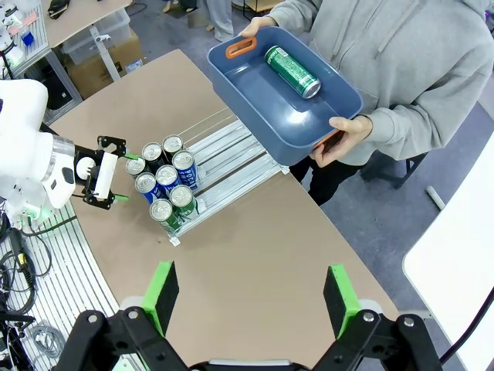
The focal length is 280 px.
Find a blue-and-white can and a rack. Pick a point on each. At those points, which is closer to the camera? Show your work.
Blue-and-white can: at (182, 160), depth: about 63.6 cm
Rack: at (234, 164), depth: about 78.4 cm
Comparison: 63.6 < 78.4
Answer: blue-and-white can
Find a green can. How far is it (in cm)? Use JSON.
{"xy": [285, 66], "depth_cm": 56.4}
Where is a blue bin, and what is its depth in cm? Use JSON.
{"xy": [289, 124], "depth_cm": 58.5}
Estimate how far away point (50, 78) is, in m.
1.624
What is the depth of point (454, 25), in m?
0.341
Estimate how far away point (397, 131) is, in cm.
50.0
